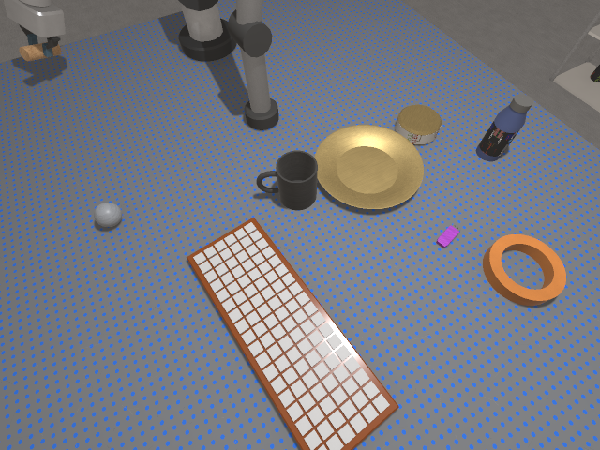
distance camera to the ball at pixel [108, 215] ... 0.557 m.
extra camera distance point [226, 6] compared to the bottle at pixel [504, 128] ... 0.372 m.
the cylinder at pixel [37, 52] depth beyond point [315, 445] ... 0.289 m.
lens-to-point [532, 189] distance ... 0.609 m.
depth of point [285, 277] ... 0.516 m.
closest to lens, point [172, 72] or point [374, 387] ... Point [374, 387].
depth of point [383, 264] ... 0.542 m.
